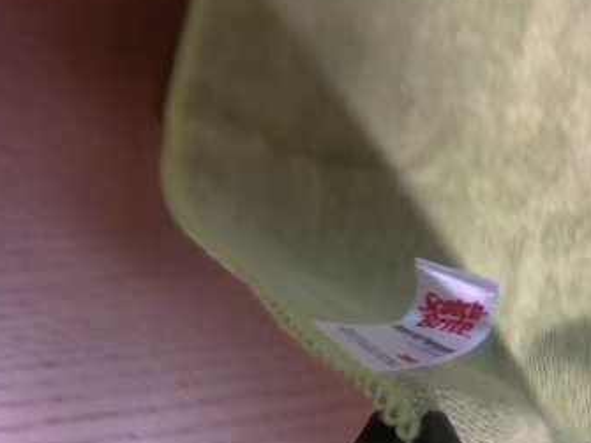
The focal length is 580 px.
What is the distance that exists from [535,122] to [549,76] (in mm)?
19

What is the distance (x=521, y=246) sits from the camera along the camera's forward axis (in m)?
0.205

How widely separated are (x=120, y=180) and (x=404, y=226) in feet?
0.287

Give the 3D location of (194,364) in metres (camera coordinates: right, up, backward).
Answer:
(-0.031, -0.046, -0.190)

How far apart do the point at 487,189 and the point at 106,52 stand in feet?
0.421

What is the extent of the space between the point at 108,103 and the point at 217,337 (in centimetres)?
7.7

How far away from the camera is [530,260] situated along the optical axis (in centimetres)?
20.7

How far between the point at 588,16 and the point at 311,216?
0.454 ft

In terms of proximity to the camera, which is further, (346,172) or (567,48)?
(567,48)

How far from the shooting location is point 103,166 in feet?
0.575

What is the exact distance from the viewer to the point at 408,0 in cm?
19.0

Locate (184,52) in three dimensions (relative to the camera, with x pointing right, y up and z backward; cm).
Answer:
(-3.1, 4.9, -17.7)

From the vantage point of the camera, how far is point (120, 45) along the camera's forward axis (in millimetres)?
172

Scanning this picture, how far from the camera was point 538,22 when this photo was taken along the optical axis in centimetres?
20.4

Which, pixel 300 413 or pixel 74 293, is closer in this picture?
pixel 74 293

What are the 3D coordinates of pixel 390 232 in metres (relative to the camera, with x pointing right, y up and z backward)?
(0.032, -0.004, -0.188)

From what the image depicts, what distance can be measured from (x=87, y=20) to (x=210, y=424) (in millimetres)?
127

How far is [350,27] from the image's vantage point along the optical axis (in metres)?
0.186

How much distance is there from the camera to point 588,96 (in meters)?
0.211

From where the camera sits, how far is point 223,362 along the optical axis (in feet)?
0.631

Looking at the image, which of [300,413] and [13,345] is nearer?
[13,345]
